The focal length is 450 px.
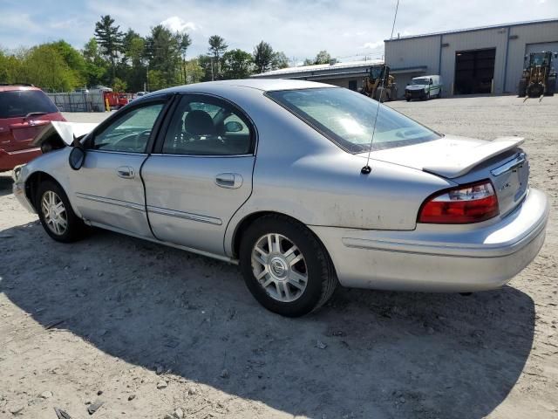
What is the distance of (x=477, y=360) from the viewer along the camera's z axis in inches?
102

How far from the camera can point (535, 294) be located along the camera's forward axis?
3.27 m

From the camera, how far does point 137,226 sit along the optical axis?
3.88m

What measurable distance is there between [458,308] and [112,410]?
2302 mm

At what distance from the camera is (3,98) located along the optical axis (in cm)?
740

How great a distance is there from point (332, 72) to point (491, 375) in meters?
52.9

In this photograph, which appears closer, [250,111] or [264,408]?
[264,408]

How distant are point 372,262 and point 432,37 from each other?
4689 centimetres

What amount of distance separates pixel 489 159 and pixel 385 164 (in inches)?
25.1

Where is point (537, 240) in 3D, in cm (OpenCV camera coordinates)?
(157, 19, 274)

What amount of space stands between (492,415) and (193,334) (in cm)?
180

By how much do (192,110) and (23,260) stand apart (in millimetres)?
2353

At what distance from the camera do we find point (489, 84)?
146 ft

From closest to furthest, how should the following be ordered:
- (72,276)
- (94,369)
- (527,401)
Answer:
(527,401) < (94,369) < (72,276)

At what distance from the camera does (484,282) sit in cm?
243

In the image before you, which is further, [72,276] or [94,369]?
[72,276]

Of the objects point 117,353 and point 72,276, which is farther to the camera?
point 72,276

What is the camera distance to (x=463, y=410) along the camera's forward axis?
2.21 m

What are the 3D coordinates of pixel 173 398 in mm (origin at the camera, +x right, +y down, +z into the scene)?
(-564, 1014, 2420)

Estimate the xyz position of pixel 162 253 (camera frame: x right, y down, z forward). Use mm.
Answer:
(-1130, 427, 4375)

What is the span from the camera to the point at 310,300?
2.93 m

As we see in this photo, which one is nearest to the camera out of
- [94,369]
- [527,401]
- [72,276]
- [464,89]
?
[527,401]

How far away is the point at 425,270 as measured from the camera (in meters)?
2.50
